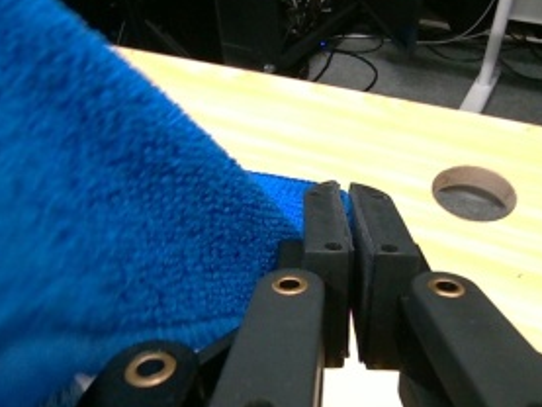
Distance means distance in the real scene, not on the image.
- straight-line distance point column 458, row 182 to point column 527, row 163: 5 cm
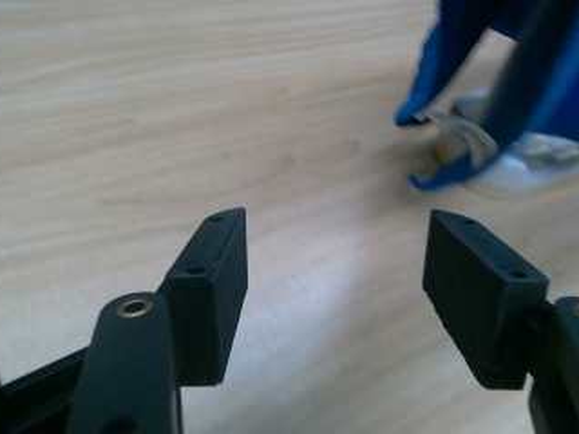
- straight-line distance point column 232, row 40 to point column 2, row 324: 24 cm
